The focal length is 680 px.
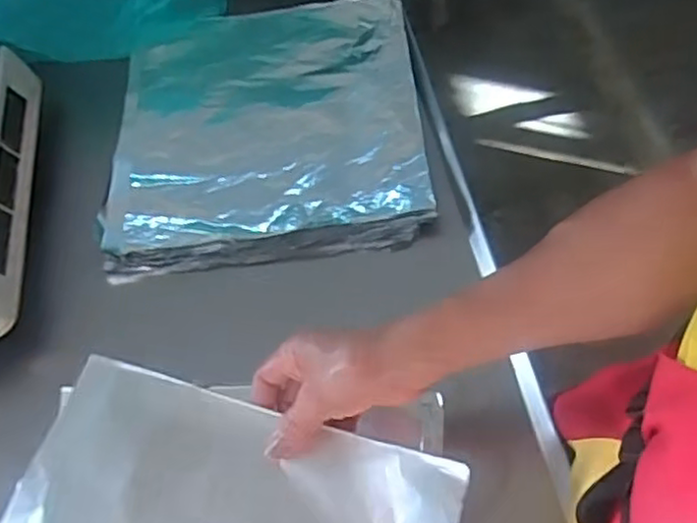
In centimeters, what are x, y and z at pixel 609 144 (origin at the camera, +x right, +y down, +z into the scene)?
(68.0, -30.7, 168.1)

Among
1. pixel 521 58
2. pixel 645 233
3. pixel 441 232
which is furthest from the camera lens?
pixel 521 58

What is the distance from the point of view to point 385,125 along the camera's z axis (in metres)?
0.72

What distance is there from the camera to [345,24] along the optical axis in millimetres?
815

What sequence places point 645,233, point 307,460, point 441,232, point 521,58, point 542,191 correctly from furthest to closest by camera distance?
point 521,58 > point 542,191 > point 441,232 > point 307,460 > point 645,233

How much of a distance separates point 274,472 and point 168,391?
99mm

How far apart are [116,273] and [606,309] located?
0.47 metres

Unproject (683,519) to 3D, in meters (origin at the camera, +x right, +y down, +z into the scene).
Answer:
(0.154, 0.118, 0.303)

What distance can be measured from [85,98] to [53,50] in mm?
64

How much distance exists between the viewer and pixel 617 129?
1.70 meters

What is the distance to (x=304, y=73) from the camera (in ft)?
2.58

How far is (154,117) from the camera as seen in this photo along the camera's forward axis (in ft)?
2.54

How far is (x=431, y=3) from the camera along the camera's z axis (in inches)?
76.52

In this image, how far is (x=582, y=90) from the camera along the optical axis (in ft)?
5.81

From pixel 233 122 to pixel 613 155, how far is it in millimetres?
1211

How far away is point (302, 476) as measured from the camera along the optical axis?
0.50 m

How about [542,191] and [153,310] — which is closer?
[153,310]

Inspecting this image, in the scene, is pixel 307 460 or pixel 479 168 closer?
pixel 307 460

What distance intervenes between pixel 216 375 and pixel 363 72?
1.200 feet

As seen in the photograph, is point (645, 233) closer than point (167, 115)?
Yes

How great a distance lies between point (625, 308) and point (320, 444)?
0.778 feet

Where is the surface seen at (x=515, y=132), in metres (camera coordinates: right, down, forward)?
(0.442, -0.341, 1.725)

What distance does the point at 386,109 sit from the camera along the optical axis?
0.74 meters
